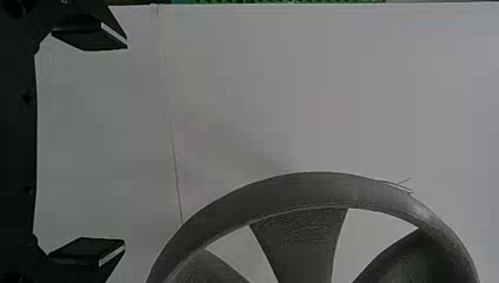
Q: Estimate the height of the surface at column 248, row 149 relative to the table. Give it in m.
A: 0.000 m
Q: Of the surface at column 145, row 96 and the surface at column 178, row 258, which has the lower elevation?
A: the surface at column 145, row 96
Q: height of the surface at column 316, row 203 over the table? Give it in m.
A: 0.267 m
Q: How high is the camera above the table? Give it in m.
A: 0.413 m
